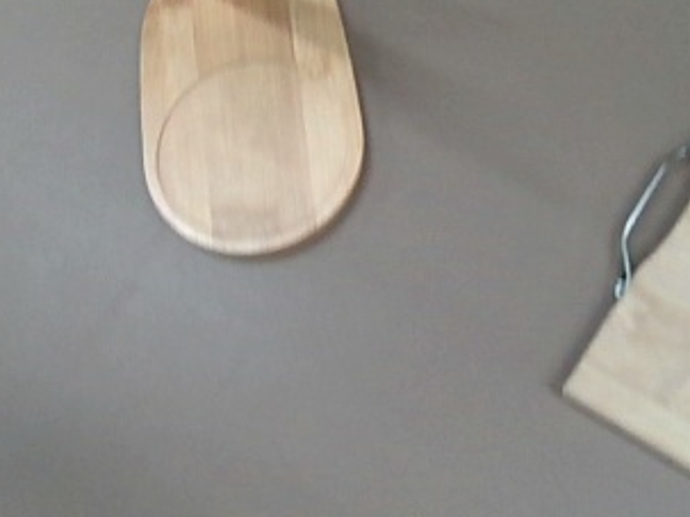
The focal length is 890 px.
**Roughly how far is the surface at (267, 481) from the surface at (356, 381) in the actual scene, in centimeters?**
7.6

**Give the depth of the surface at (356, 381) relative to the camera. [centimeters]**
50.4

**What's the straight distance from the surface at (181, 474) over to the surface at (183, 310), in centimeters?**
9.8

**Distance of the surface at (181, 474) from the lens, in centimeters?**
49.7

